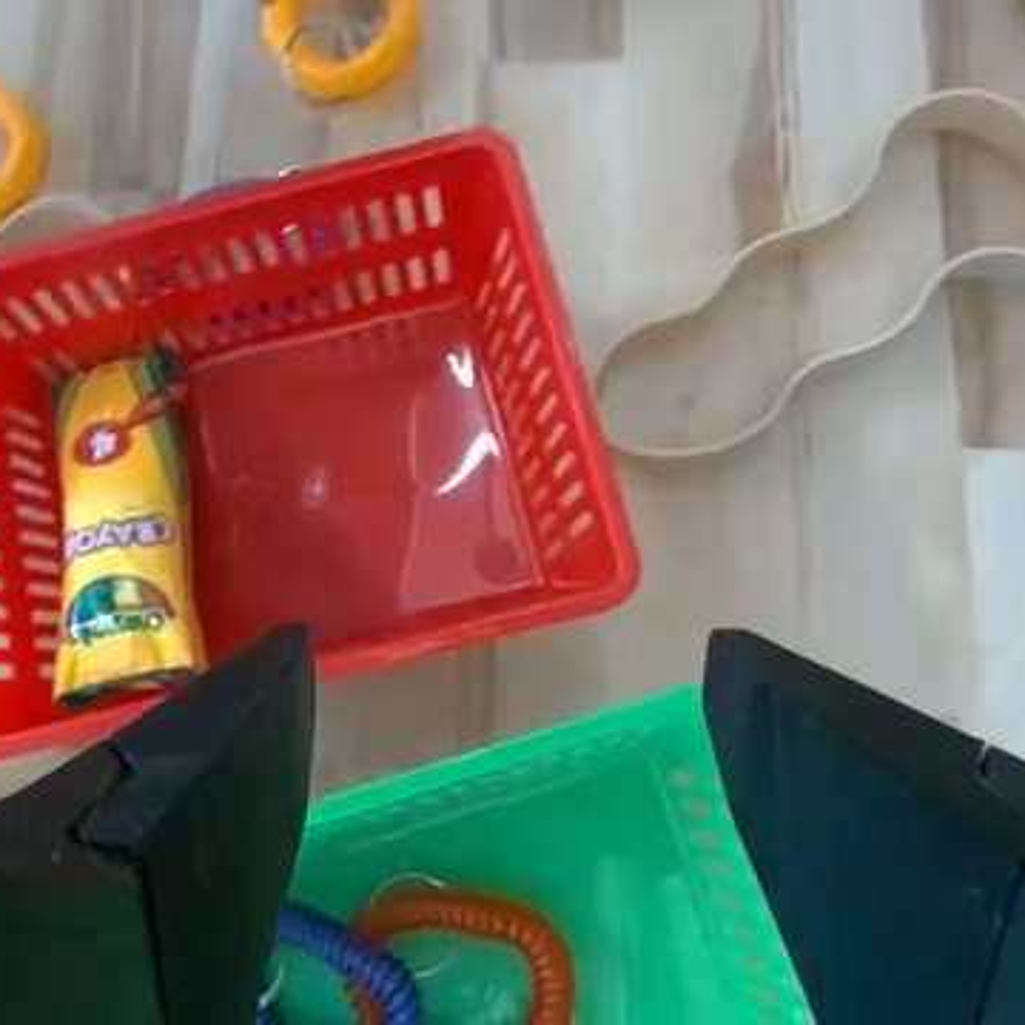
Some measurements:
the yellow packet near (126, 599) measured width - 28 mm
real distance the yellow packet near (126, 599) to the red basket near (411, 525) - 77 mm
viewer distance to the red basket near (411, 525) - 248 mm
